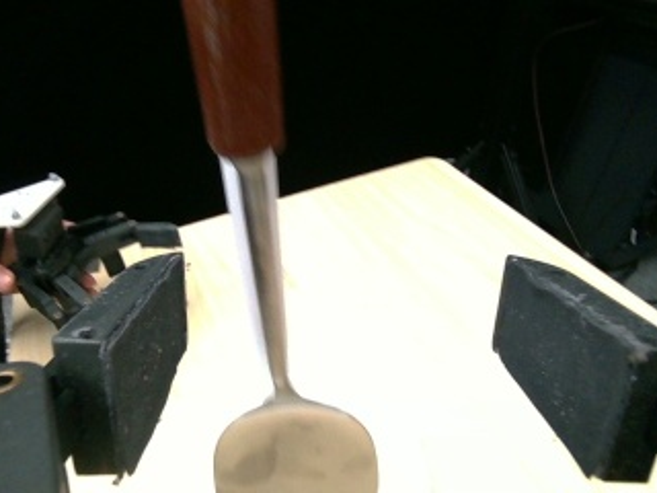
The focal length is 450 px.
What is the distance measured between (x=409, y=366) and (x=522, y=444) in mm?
105

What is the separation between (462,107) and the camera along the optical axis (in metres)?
1.374

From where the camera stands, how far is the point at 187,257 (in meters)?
0.523

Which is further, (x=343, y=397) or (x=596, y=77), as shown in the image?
(x=596, y=77)

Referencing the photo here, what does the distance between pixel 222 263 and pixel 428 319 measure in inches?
9.32

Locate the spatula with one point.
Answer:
(294,452)

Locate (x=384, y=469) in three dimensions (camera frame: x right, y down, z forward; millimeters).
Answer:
(41, 164, 332)

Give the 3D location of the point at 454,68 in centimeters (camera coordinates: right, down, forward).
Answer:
(35.1, -49.7, 127.2)

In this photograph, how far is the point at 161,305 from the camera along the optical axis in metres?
0.080

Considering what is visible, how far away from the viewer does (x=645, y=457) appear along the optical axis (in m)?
0.073

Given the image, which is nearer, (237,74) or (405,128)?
(237,74)

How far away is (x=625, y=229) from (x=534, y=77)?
51.7 centimetres

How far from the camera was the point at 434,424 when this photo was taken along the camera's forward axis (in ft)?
1.220

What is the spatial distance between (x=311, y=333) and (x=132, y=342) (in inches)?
14.94

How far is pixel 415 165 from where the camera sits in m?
0.687

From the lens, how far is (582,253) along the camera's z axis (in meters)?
1.460

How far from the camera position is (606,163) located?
1320 millimetres

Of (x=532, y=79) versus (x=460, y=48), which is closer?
(x=460, y=48)
